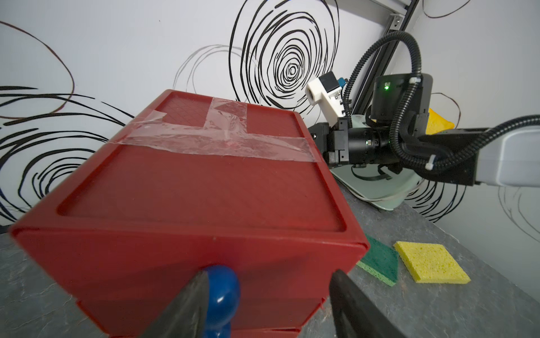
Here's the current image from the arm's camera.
how far is the blue knob at (223,292) off the gripper centerline, left or right? Answer: 0.024 m to the left
What's the depth to the blue knob at (223,292)? Answer: 0.099 m
End effector frame, image vertical: up or down toward the blue knob at (223,292)? Answer: down
